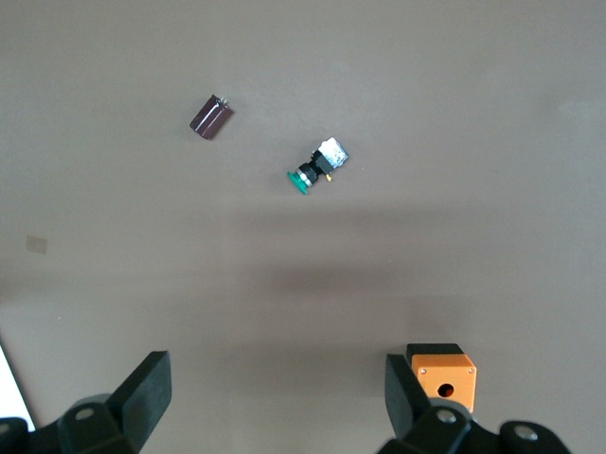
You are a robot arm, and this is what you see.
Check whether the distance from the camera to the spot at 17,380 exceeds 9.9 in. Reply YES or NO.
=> YES
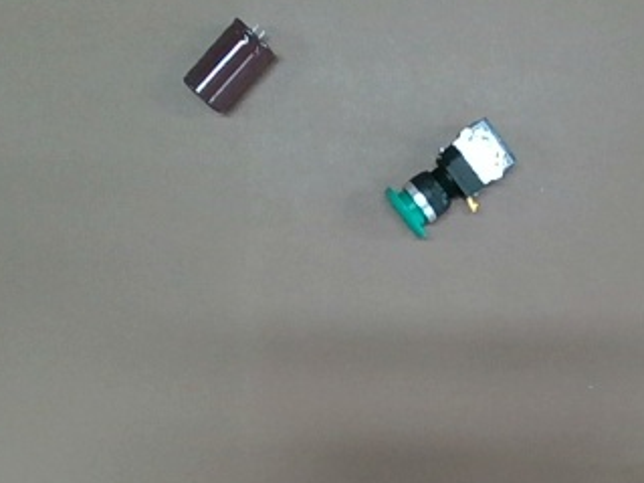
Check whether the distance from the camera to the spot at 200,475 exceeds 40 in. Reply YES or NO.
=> NO
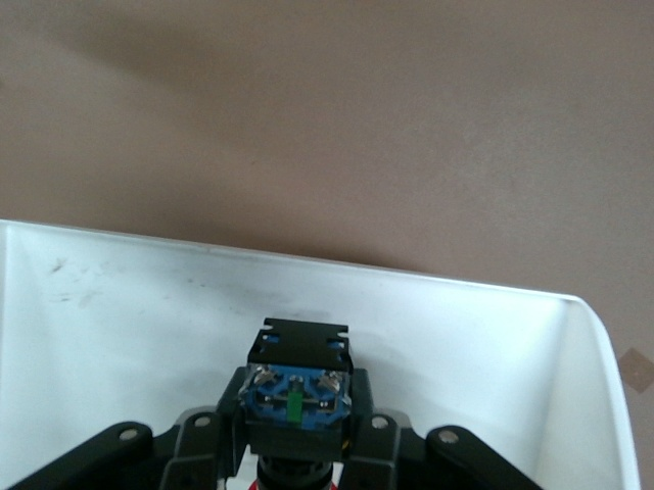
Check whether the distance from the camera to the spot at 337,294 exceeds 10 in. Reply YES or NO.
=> NO
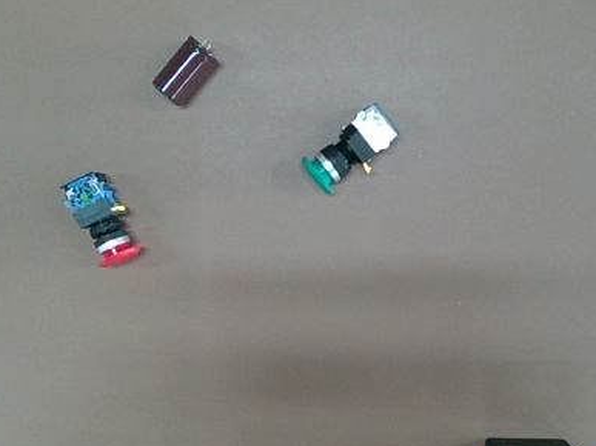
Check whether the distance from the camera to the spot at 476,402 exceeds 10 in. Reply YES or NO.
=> YES
